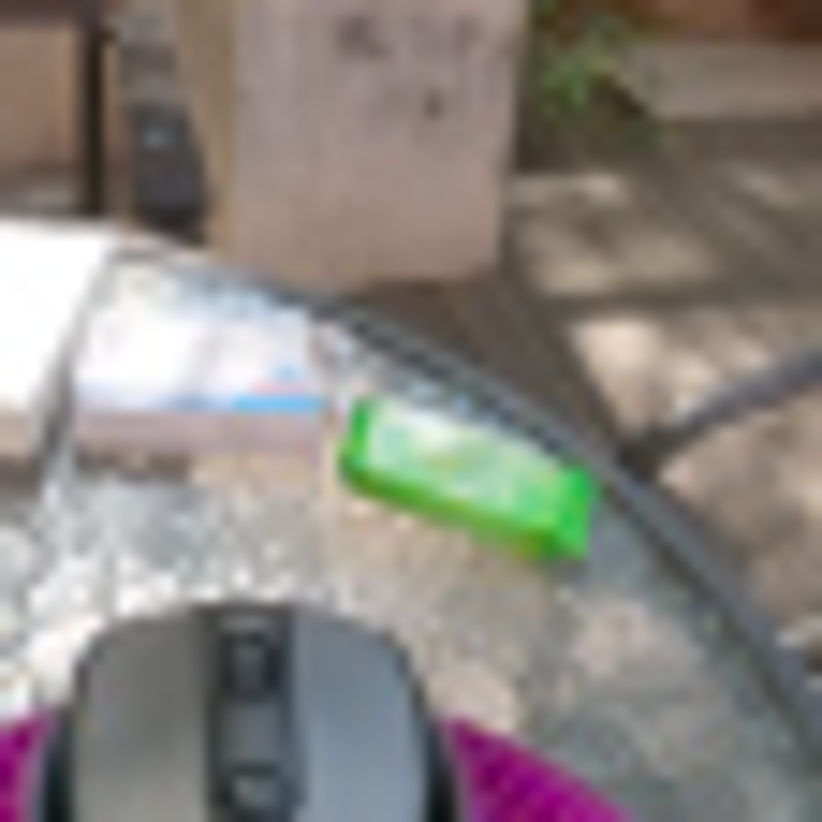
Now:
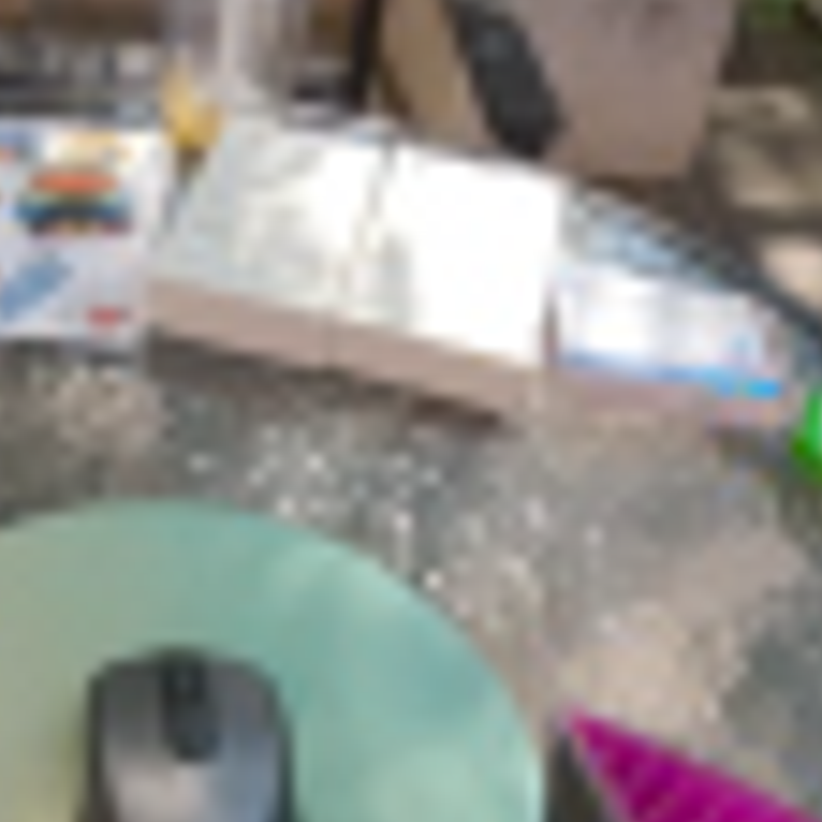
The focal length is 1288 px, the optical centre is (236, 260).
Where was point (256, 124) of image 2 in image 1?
out of view
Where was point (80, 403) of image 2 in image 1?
out of view
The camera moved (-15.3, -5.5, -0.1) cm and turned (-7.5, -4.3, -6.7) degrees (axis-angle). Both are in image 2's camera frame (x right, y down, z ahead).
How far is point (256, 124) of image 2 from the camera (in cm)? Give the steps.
In image 1: out of view, so can't triangulate
Estimated depth ≈ 57.3 cm
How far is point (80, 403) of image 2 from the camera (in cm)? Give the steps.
In image 1: out of view, so can't triangulate
Estimated depth ≈ 47.4 cm
